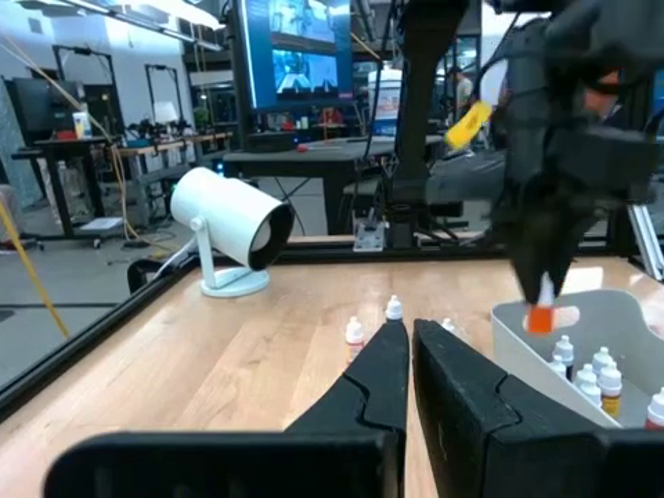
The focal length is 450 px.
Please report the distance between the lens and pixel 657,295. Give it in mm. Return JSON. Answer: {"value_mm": 523}
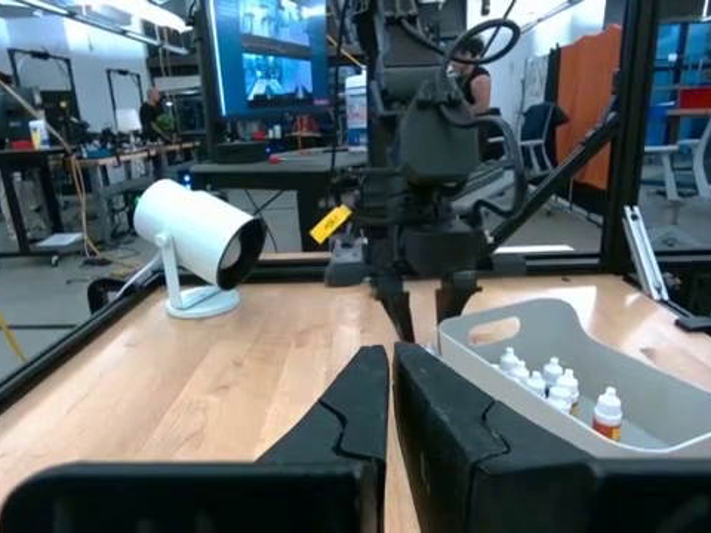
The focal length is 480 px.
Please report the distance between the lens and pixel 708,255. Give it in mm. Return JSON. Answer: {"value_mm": 688}
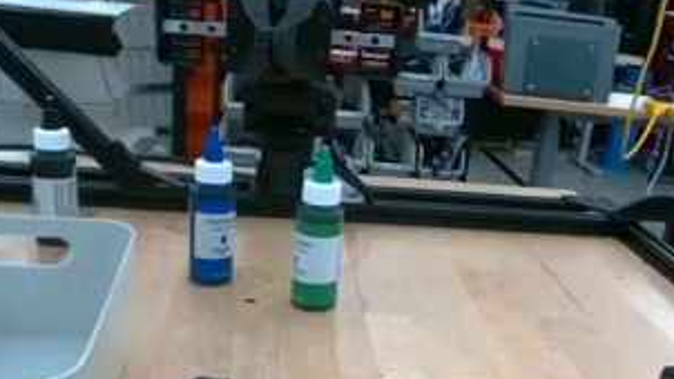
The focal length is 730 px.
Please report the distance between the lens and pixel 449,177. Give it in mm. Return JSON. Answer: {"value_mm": 2375}
